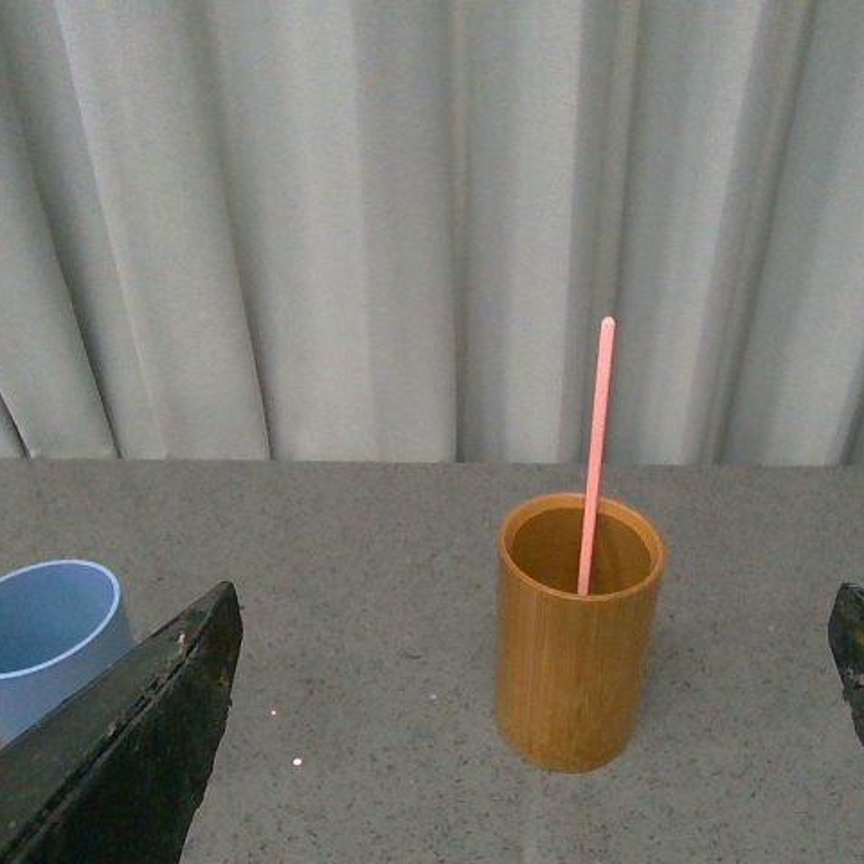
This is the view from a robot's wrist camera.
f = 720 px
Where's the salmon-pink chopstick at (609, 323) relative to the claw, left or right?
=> Right
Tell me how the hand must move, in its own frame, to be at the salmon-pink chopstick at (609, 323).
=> Right by 67 mm, down by 65 mm, forward by 280 mm
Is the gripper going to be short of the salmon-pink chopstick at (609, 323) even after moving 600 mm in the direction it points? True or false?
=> False
